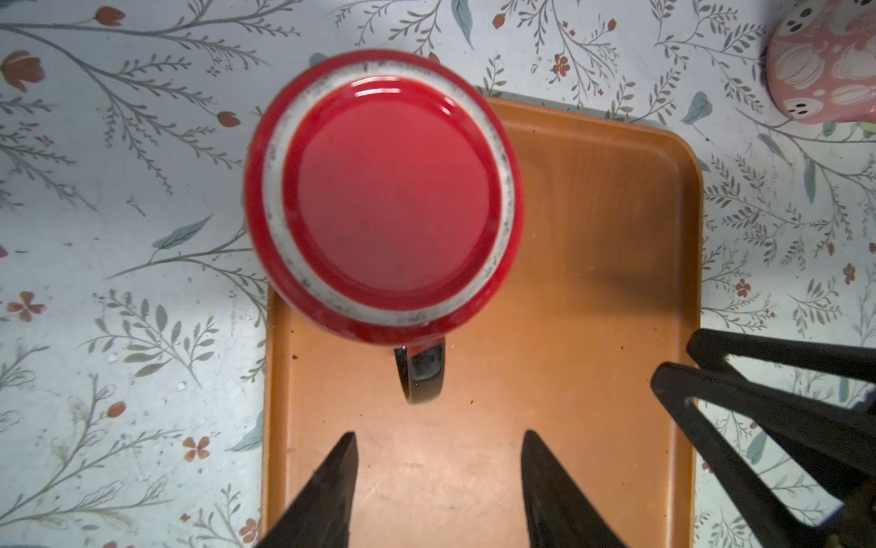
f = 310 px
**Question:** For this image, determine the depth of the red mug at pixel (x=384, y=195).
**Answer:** 8.8 centimetres

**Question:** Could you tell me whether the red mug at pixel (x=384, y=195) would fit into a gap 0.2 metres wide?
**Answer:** Yes

